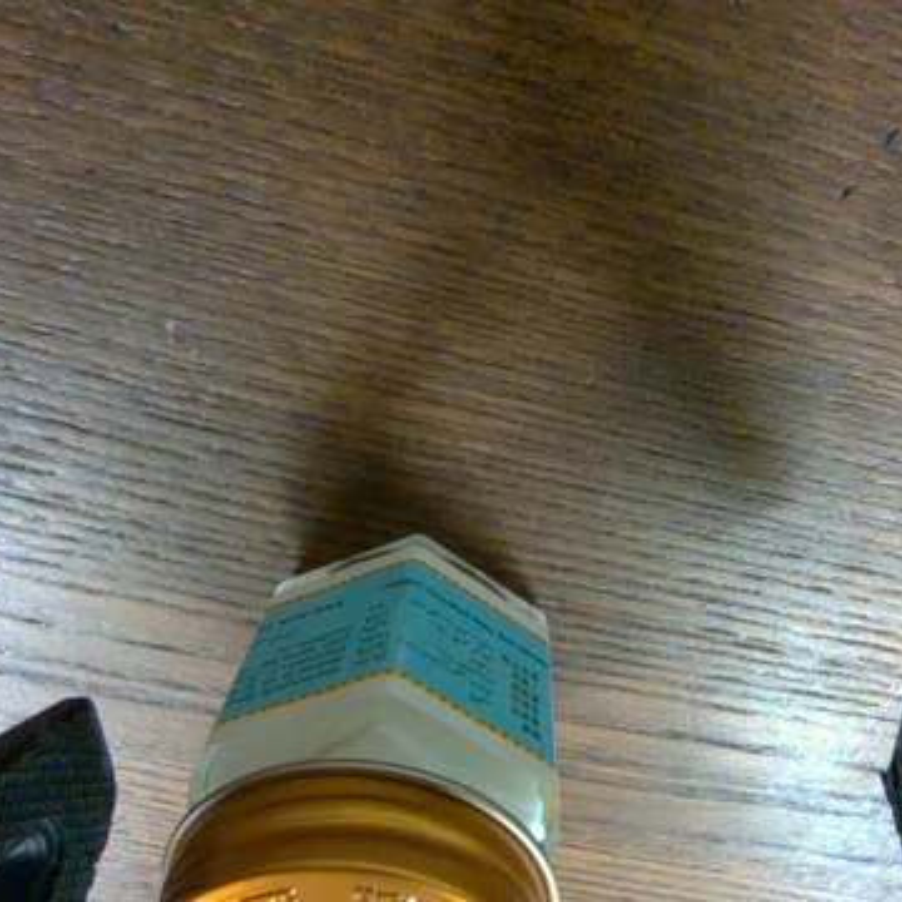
1. Which half of the frame is the better place to drop a tool that must not touch the gold lid, left or right?
A: left
B: right
B
2. Which image half, left or right, should the arm drop a lid in so it shares a side with the gold lid?
A: right
B: left
B
